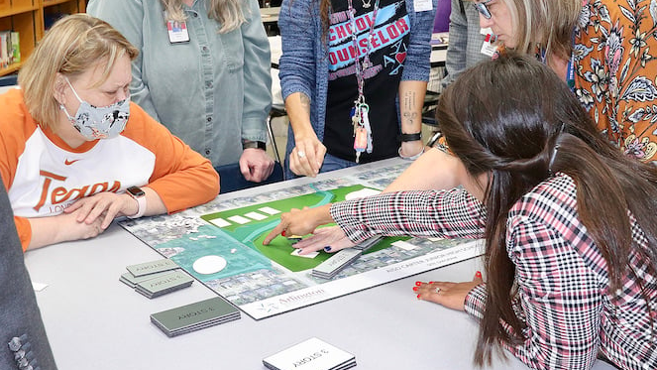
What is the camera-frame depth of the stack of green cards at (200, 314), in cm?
139.6
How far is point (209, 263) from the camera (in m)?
1.632
